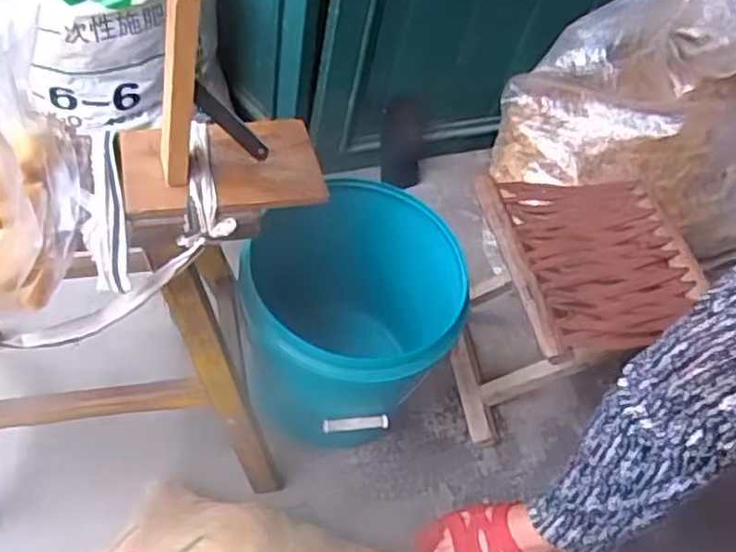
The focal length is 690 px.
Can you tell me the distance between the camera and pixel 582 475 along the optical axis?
74.4cm

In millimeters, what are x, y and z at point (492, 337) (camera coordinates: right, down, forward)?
(188, 94, 1083)

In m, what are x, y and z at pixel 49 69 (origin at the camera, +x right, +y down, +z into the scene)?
(-0.439, -0.285, 0.900)

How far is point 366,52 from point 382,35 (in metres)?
0.035

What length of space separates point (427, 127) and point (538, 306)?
1.651 feet

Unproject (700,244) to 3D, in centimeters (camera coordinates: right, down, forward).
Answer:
(53.2, -5.2, 117.3)

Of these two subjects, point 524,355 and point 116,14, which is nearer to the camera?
point 116,14

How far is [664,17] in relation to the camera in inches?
40.60

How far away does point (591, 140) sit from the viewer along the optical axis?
108.5 centimetres

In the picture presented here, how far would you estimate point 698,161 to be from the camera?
1116 millimetres

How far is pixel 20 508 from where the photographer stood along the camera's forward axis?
2.644 feet

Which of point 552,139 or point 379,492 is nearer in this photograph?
point 379,492

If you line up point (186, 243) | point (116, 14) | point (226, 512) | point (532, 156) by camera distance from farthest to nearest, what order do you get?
point (532, 156) > point (116, 14) > point (226, 512) > point (186, 243)

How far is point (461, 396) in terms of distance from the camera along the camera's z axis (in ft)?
3.263

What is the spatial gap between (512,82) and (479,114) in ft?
0.340

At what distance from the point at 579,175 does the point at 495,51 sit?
0.248 m

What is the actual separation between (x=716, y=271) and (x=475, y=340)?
0.460 m

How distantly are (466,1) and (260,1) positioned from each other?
0.416m

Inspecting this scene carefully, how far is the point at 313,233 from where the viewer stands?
2.811ft

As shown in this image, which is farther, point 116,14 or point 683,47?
point 683,47

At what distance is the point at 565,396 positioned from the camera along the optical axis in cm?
100.3

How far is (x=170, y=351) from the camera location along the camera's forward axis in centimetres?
92.4

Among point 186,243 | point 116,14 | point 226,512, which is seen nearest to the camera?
point 186,243
